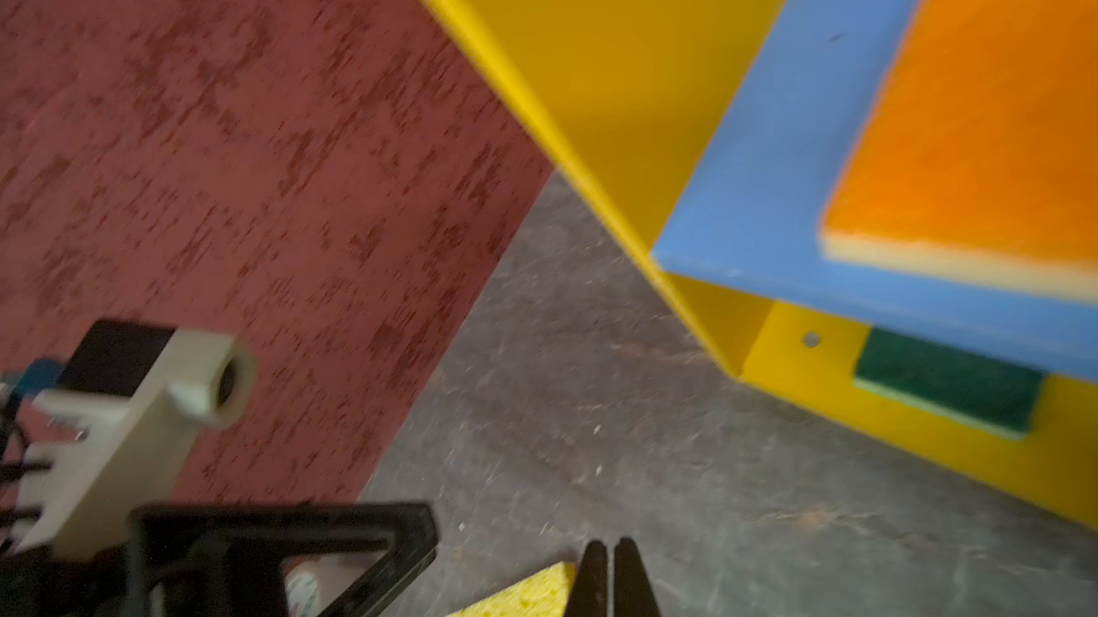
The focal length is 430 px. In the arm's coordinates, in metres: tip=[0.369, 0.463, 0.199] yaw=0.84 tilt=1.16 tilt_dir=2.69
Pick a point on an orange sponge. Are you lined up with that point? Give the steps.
Orange sponge: pixel (1033, 171)
Where the gripper would land if it went straight down: (789, 606)
Gap right in the picture ≈ 0.109 m
Gap up in the picture ≈ 0.071 m
Picture right, in the arm's axes = (cos(yaw), sin(yaw)) = (cos(0.84), sin(0.84)) = (0.667, 0.745)
Picture up, in the arm's axes = (-sin(yaw), cos(yaw)) = (-0.745, 0.667)
Move = gap right * picture right + gap up * picture up = 0.109 * (0.667, 0.745) + 0.071 * (-0.745, 0.667) = (0.020, 0.129) m
New position = tip + move = (0.369, 0.463) + (0.020, 0.129) = (0.389, 0.592) m
Distance to move = sqrt(0.020^2 + 0.129^2) = 0.131 m
Lined up (within 0.02 m)? 0.131 >= 0.02, so no
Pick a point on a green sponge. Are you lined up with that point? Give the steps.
Green sponge: pixel (982, 391)
Where the gripper would land if it went straight down: (789, 606)
Gap right in the picture ≈ 0.109 m
Gap up in the picture ≈ 0.073 m
Picture right, in the arm's axes = (cos(yaw), sin(yaw)) = (cos(0.84), sin(0.84)) = (0.667, 0.745)
Picture up, in the arm's axes = (-sin(yaw), cos(yaw)) = (-0.745, 0.667)
Move = gap right * picture right + gap up * picture up = 0.109 * (0.667, 0.745) + 0.073 * (-0.745, 0.667) = (0.018, 0.130) m
New position = tip + move = (0.369, 0.463) + (0.018, 0.130) = (0.387, 0.593) m
Distance to move = sqrt(0.018^2 + 0.130^2) = 0.131 m
Lined up (within 0.02 m)? 0.131 >= 0.02, so no
